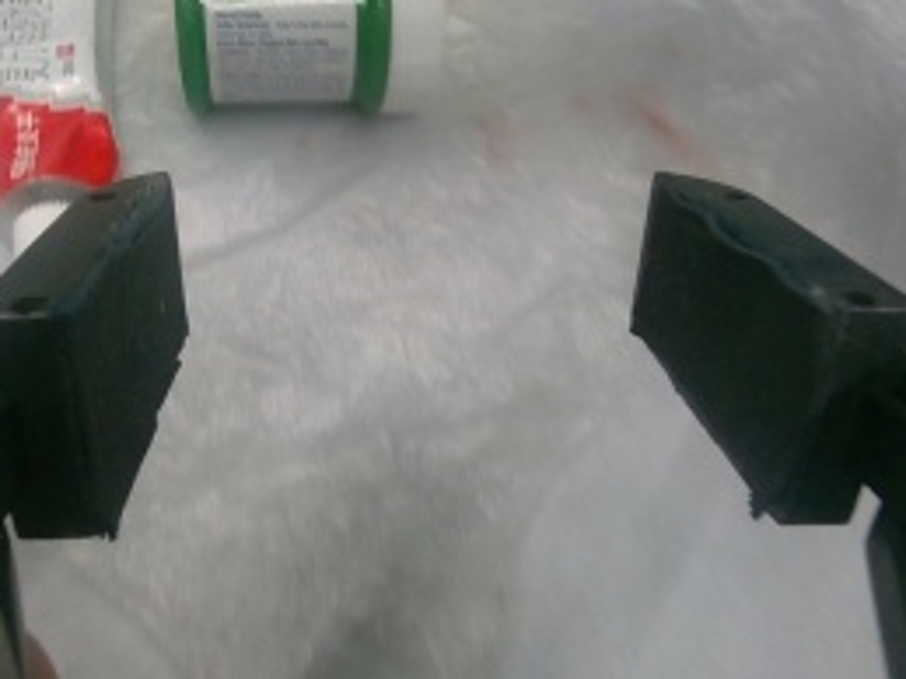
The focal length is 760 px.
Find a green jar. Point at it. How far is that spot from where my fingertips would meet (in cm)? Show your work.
Where the fingertips would meet: at (405, 244), depth ~ 10.8 cm
Green jar: at (313, 12), depth ~ 15.2 cm
Forward = object depth - fingertip depth = 15.2 - 10.8 = 4.4 cm
Right of the fingertips ~ -1.7 cm
Down from the fingertips ~ -4.9 cm
Distance = sqrt(forward**2 + right**2 + down**2) = sqrt(4.4**2 + (-1.7)**2 + (-4.9)**2) = 6.8 cm
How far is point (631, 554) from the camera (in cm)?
12.8
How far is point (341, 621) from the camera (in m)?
0.117
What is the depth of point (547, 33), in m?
0.203
